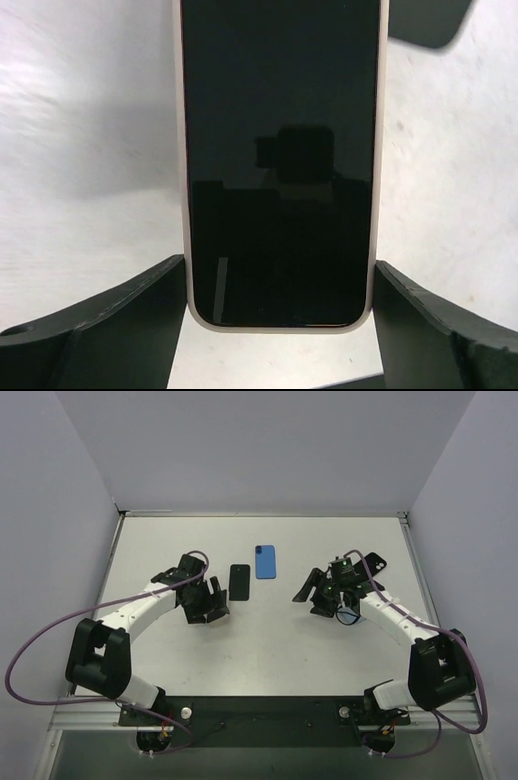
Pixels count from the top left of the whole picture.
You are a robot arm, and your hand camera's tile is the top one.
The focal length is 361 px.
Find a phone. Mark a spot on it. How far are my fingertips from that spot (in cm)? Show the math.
Where the fingertips would meet: at (278, 265), depth ≈ 14.9 cm
Phone: at (279, 165), depth ≈ 13.2 cm
Ahead = object depth − fingertip depth = 13.2 − 14.9 = -1.7 cm
Right of the fingertips ≈ 0.1 cm
Down from the fingertips ≈ -3.9 cm
Straight-line distance = √(ahead² + right² + down²) = √((-1.7)² + 0.1² + (-3.9)²) = 4.3 cm
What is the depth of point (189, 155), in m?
0.131
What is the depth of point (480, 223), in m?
0.297
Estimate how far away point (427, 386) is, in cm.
8.5
